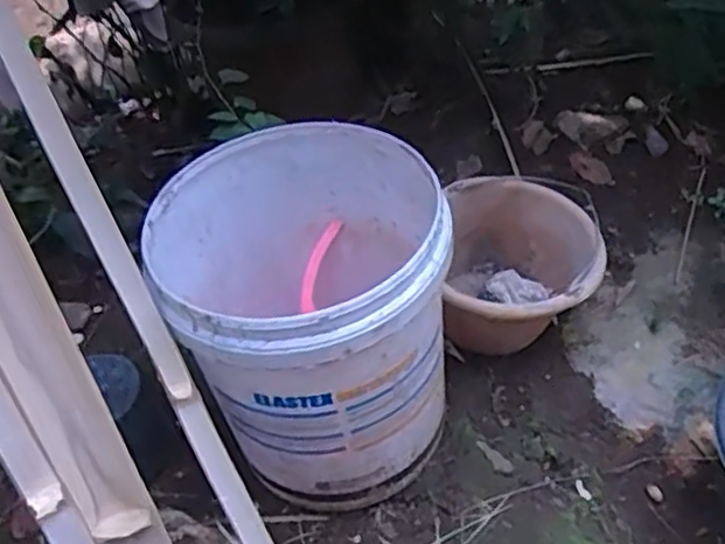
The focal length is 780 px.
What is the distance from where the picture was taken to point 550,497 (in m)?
0.975

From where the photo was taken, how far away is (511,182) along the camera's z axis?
1.134 m

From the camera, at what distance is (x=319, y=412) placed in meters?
0.806

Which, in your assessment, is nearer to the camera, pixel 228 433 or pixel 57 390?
pixel 57 390

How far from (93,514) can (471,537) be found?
437mm

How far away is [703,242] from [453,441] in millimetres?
549

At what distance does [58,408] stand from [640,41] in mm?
1404

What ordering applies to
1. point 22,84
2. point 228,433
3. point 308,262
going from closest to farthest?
point 22,84
point 228,433
point 308,262

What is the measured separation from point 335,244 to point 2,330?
432mm

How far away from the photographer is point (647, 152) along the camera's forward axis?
137.0cm

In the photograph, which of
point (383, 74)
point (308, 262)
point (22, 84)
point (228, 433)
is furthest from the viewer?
point (383, 74)

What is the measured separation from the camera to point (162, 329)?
744 millimetres

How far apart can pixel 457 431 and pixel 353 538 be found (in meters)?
0.189

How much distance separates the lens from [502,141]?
1.428 meters

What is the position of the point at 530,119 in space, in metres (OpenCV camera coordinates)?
(0.317, -0.287, 1.469)

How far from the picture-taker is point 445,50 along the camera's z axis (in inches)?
62.95

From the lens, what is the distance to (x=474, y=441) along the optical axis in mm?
1009

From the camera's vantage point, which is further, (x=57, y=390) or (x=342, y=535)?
(x=342, y=535)

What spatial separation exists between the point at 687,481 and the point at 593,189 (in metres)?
0.539

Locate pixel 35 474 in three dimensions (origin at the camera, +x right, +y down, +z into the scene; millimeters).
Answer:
(-281, 174, 684)

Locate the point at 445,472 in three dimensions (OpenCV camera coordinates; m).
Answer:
(0.105, 0.253, 0.989)

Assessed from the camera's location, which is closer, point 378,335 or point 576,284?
point 378,335

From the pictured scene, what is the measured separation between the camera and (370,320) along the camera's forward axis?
713 millimetres
